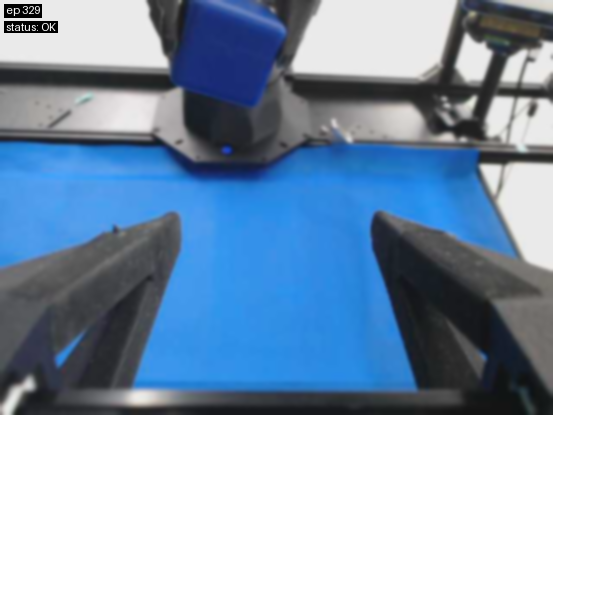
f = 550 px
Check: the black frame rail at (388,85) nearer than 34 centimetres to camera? No
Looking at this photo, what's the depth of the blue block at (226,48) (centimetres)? 33.5 centimetres
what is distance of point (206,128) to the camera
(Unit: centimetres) 64.7 centimetres
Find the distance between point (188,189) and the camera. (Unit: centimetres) 62.6 centimetres
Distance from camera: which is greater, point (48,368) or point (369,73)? Point (369,73)
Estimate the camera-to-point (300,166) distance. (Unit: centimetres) 65.9 centimetres
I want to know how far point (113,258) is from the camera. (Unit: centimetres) 11.7 centimetres
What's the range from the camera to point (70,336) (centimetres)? 9.7 centimetres
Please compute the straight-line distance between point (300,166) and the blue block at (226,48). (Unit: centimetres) 33.4 centimetres
